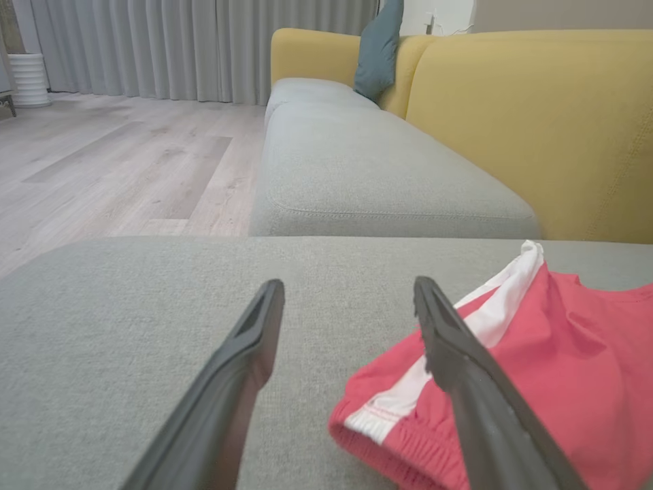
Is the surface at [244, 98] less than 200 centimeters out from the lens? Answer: no
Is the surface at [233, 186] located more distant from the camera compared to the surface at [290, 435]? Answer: yes
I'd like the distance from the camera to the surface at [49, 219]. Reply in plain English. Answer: Depth: 114 centimeters.
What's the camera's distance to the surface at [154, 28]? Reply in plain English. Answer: It's 308 centimeters away.
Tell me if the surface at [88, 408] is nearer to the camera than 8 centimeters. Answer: no
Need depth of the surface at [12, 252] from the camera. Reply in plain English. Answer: The camera is 96 centimeters from the surface at [12, 252].
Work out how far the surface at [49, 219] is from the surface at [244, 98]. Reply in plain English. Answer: Approximately 272 centimeters.
